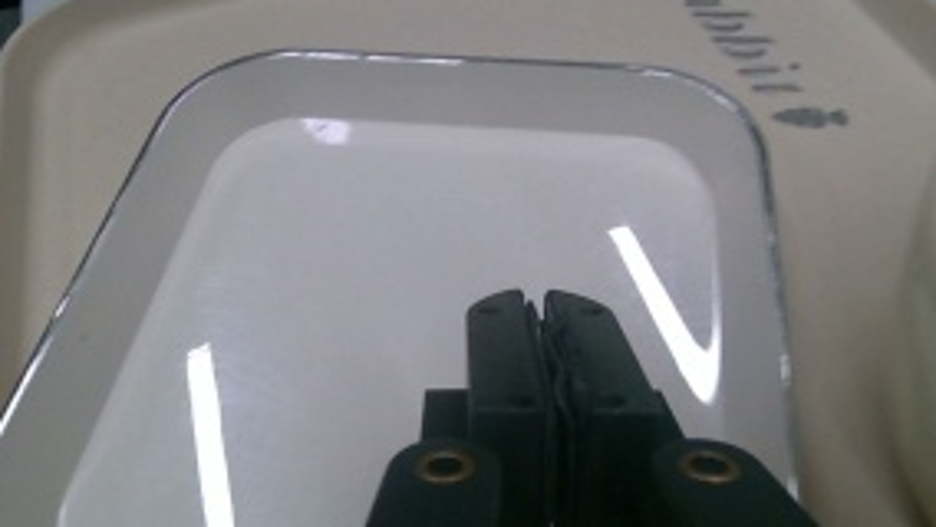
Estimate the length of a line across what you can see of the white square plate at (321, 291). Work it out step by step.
True size ≈ 18.4 cm
Edge pixels: (22, 382), (769, 220)
Apparent size = sqrt((769 - 22)^2 + (382 - 220)^2) = 764 px
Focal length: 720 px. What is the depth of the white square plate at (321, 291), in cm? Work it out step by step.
Distance from the camera = focal length * true size / apparent size = 720 * 18.4 / 764 = 17.3 cm
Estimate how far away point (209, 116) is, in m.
0.212
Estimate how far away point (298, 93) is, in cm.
21.5
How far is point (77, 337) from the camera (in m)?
0.173
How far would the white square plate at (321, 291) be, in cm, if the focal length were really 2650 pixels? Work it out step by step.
Distance from the camera = focal length * true size / apparent size = 2650 * 18.4 / 764 = 63.8 cm
